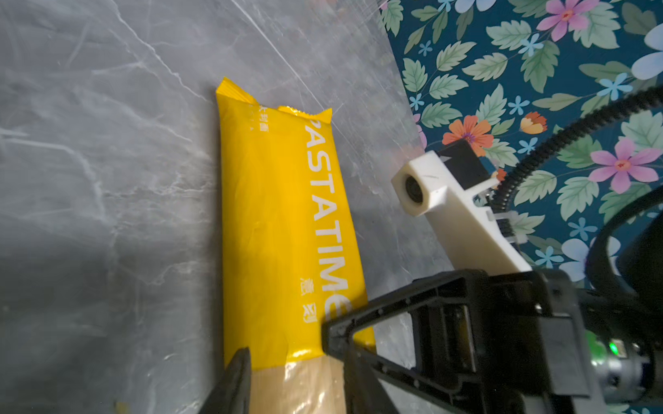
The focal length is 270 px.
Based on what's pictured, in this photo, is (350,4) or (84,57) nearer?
(84,57)

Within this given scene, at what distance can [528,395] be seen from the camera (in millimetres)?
118

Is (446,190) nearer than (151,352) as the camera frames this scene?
No

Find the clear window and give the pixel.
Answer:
(292, 408)

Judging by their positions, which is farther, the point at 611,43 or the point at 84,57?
the point at 611,43

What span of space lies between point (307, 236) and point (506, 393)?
0.111 m

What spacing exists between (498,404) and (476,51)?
60.6 cm

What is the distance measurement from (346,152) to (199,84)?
0.173 m

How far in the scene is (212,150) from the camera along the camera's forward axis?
170 millimetres

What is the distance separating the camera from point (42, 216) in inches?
3.82

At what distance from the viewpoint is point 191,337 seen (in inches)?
5.15

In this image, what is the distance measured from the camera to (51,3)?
0.119 metres

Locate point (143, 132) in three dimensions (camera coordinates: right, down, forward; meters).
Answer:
(-0.104, -0.039, 0.138)

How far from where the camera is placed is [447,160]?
0.181 m

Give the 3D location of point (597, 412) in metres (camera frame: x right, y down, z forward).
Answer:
(0.097, 0.071, 0.112)

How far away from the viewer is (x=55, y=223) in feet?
0.327

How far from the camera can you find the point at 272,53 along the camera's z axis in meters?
0.251

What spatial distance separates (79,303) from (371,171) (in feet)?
0.985
